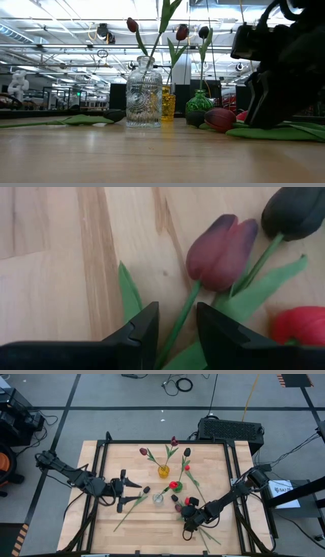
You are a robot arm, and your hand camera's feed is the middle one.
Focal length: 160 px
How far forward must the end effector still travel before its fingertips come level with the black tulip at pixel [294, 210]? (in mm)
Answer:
The black tulip at pixel [294, 210]: 9 millimetres.
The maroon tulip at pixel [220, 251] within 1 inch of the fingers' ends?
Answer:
no
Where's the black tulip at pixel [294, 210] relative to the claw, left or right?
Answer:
It's right for the black tulip at pixel [294, 210].
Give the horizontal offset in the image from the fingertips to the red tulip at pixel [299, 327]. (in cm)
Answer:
It comes to 6.2 centimetres to the right.
